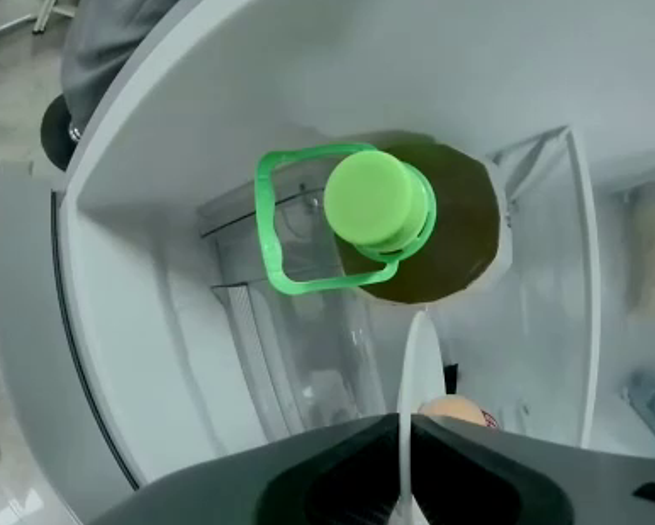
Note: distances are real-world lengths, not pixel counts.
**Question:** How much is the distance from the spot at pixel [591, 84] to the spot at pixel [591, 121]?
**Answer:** It's about 2 inches.

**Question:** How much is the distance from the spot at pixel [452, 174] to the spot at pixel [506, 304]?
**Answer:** It's about 15 inches.

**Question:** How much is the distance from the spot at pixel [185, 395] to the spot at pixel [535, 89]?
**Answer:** It's about 13 inches.

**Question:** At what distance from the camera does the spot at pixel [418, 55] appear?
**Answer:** About 3 inches from the camera.

